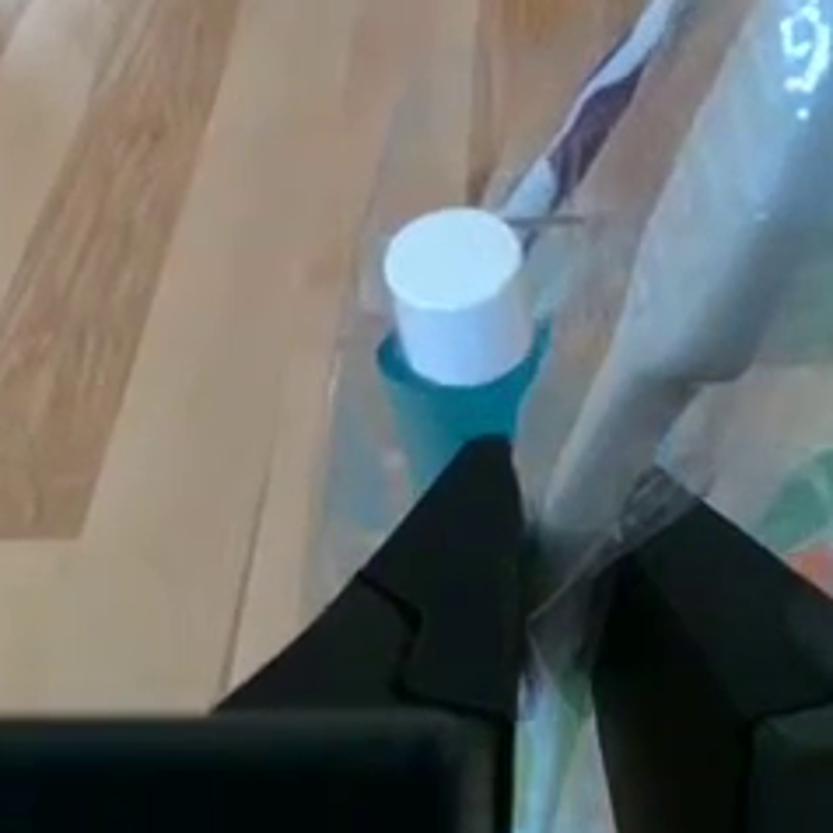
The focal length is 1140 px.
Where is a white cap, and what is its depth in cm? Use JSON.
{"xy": [453, 253], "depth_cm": 18.2}
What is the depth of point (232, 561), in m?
0.26
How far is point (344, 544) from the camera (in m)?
0.26
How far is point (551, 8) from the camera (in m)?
0.39
